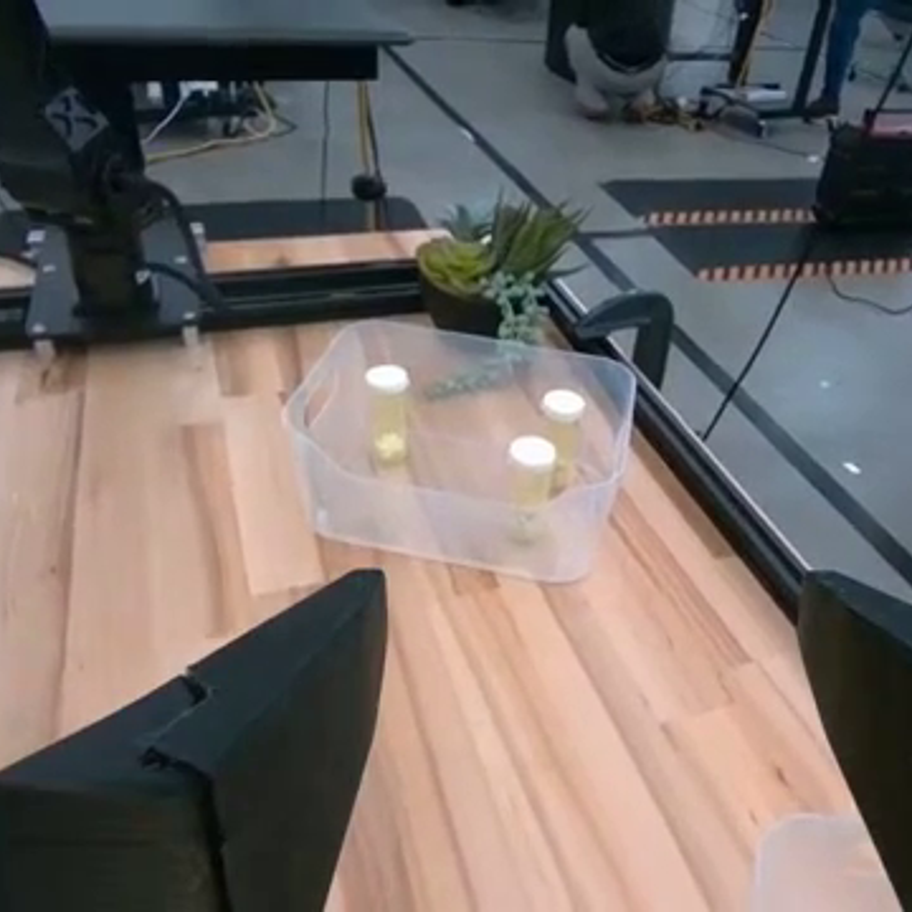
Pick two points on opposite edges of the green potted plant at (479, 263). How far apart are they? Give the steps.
Physical size ~ 11.2 cm
Endpoints: (418, 254), (553, 275)
Size in the image = sqrt((553 - 418)**2 + (275 - 254)**2) = 137 px
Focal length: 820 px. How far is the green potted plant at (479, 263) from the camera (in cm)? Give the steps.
Distance = focal length * physical size / size in the image = 820 * 11.2 / 137 = 67.0 cm
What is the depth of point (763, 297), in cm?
278.0
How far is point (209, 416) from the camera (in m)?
0.587
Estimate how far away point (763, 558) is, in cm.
50.3
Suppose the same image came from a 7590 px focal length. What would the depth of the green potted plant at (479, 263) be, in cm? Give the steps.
Distance = focal length * physical size / size in the image = 7590 * 11.2 / 137 = 620.5 cm
